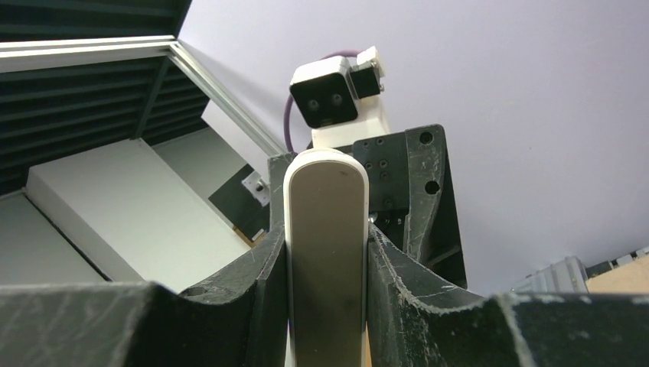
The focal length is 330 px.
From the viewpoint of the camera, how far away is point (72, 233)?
2.631m

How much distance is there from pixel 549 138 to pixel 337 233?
0.580 meters

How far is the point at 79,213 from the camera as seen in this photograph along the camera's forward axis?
98.04 inches

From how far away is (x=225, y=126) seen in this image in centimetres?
109.2

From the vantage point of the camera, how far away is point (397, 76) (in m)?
0.612

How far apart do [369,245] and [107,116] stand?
3.446m

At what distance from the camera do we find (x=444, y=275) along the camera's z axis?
0.199m

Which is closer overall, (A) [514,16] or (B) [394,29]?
(A) [514,16]

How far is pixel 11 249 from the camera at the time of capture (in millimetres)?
2416

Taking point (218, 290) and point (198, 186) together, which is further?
point (198, 186)

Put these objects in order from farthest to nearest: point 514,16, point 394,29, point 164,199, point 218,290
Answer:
point 164,199
point 394,29
point 514,16
point 218,290

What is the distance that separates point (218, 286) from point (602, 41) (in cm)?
62.0

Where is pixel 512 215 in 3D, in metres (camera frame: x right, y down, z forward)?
(0.348, 0.053, 0.632)

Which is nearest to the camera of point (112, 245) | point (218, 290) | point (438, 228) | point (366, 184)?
point (218, 290)

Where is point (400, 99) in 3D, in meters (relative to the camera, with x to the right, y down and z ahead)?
(0.132, -0.167, 0.628)

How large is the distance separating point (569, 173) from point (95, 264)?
10.363 feet

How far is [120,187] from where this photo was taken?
279.6cm

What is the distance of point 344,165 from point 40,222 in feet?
11.248

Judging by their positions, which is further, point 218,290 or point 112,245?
point 112,245

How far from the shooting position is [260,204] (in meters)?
1.211

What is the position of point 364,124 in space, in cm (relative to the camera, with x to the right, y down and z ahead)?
(2.5, -4.7, 24.3)

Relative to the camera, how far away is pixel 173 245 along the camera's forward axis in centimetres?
271.6

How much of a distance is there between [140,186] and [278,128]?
263.1 centimetres
